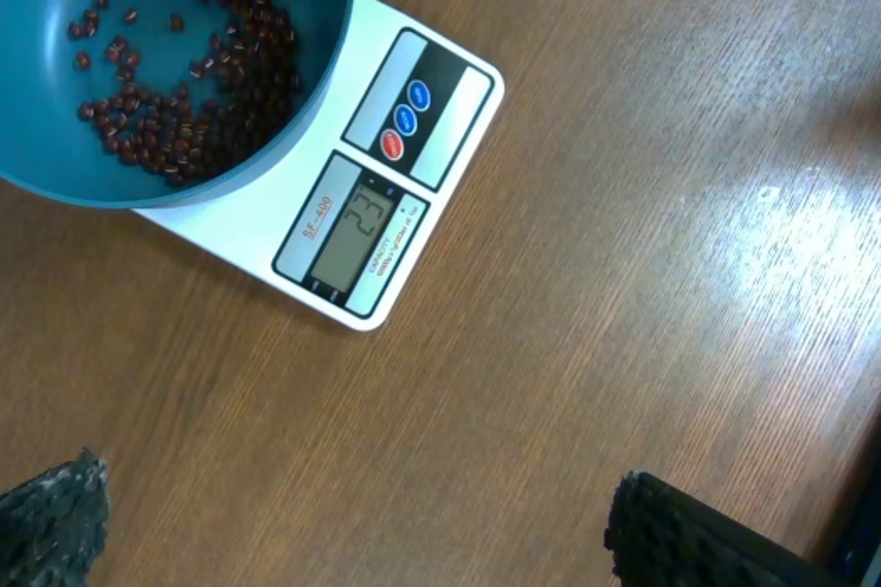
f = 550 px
How far does the hand need to go straight ahead to be even with the scale at [375, 200]?
19.9 centimetres
Which horizontal and vertical shift centers the end effector on the bowl at [14, 143]?
14.2 centimetres to the left, then 3.4 centimetres up
From the fingertips, how far forward (along the gripper axis) is the bowl at [14, 143]?
15.3 centimetres
